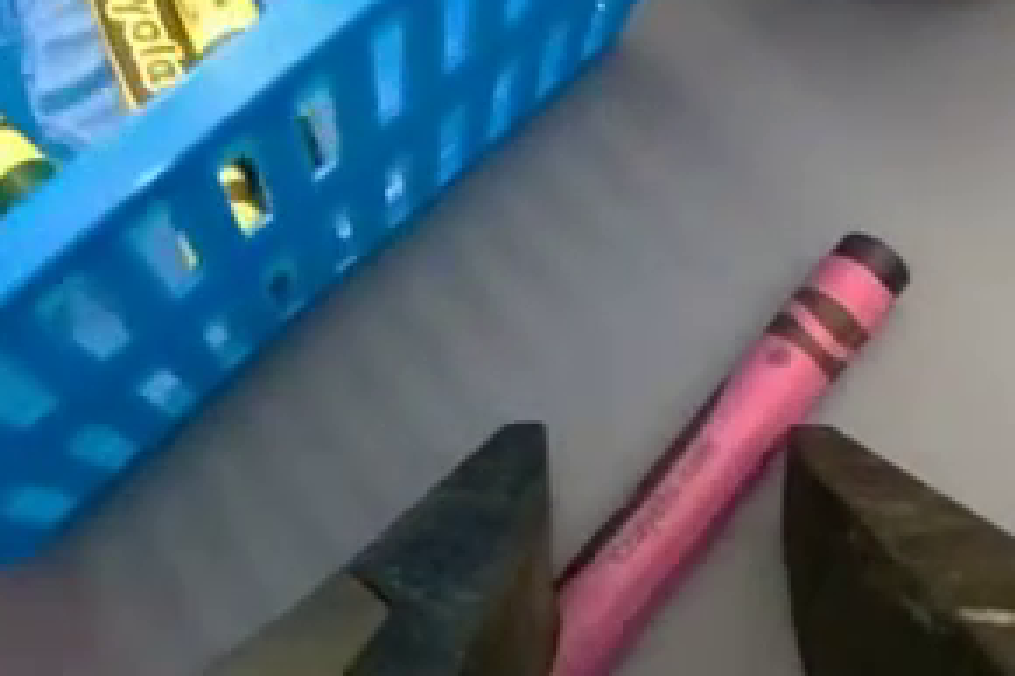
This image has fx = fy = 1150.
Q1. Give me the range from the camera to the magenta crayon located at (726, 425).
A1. 10.2 cm

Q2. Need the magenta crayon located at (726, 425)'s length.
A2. 4.9 cm

